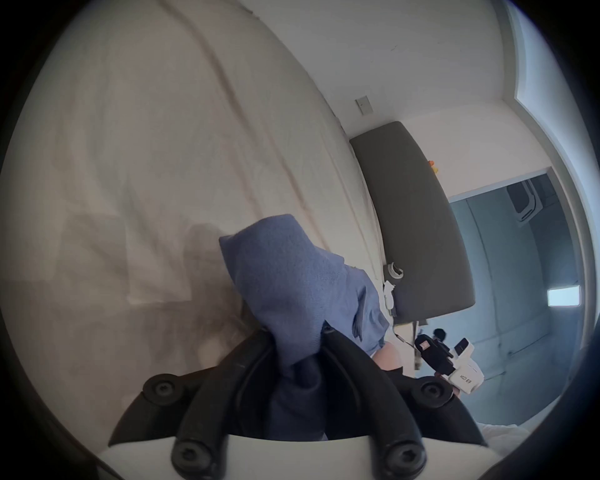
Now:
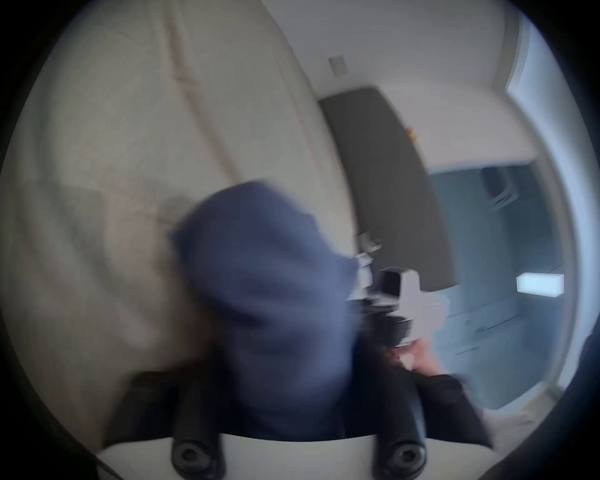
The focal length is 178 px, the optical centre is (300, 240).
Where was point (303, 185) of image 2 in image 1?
[343, 238]
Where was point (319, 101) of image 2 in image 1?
[350, 140]
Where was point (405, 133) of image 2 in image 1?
[427, 164]
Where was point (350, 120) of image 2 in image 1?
[377, 157]
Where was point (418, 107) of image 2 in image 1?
[437, 137]
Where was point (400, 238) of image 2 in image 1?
[422, 264]
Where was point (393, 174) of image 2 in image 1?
[416, 207]
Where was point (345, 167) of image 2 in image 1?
[375, 202]
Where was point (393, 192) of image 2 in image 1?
[416, 223]
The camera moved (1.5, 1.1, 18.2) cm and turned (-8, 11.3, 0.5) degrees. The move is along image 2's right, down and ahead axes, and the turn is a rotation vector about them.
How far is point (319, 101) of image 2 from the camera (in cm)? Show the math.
In image 1: (350, 140)
Lens distortion: too large to triangulate
Depth by eye ≈ 109.1 cm
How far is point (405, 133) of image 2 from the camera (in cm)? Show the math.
In image 1: (427, 164)
Lens distortion: too large to triangulate
Depth by eye ≈ 82.8 cm
